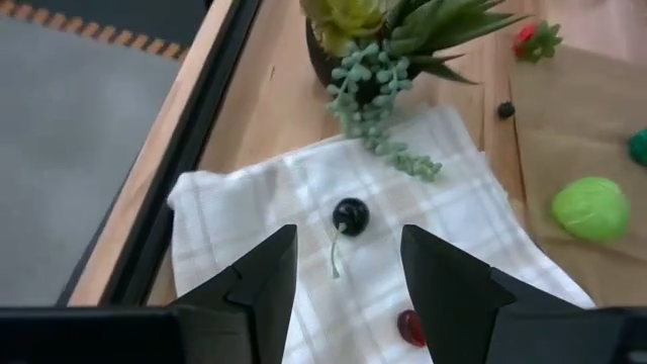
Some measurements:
The arm brings its fingertips to the red cherry at 410,326 by translating the gripper 4.1 centimetres right, 9.3 centimetres down and 6.0 centimetres forward.
Measured from the fingertips, the dark cherry at 351,215 is 10.1 centimetres away.
